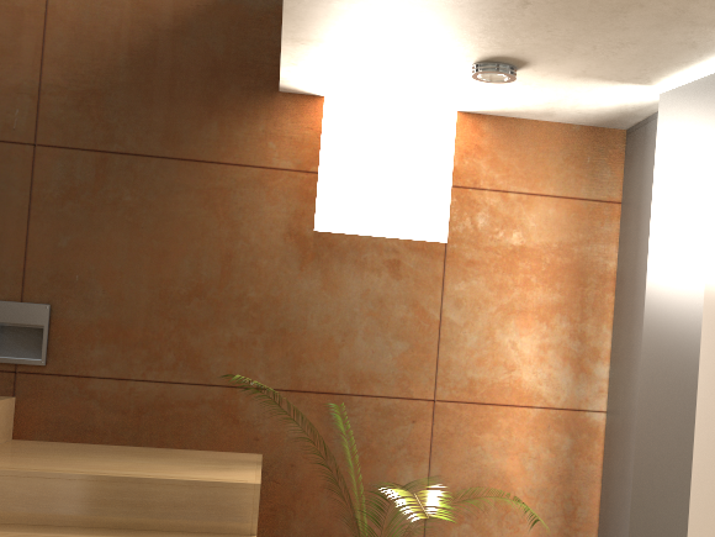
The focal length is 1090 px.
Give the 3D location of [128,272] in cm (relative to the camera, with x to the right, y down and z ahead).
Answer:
(-98, 2, 482)

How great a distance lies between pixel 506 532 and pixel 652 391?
120 cm

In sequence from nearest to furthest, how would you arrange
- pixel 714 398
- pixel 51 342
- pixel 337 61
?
pixel 714 398, pixel 337 61, pixel 51 342

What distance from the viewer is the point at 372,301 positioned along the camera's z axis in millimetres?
4899

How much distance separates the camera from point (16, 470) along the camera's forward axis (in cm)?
376

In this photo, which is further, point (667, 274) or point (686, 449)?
point (667, 274)

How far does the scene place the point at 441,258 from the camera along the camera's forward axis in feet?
16.2

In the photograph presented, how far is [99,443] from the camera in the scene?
4.76 m

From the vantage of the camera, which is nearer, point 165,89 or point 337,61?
point 337,61

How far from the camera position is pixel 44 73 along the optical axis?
4.85m

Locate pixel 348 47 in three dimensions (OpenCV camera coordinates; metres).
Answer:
(-0.03, -0.81, 4.11)

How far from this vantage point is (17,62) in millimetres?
4845

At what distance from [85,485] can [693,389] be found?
2132mm

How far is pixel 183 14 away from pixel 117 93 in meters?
0.45

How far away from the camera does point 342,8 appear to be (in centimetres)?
364

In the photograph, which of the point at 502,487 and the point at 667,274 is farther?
the point at 502,487

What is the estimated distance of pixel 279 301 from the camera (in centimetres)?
486

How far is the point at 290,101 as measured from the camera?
4.93 meters

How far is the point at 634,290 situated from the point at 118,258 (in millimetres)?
2241

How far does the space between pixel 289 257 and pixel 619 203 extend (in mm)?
1544

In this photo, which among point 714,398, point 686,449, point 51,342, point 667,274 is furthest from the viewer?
point 51,342

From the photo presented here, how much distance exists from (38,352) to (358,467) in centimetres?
145

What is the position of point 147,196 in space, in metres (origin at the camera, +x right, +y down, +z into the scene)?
(-0.91, -0.31, 4.85)
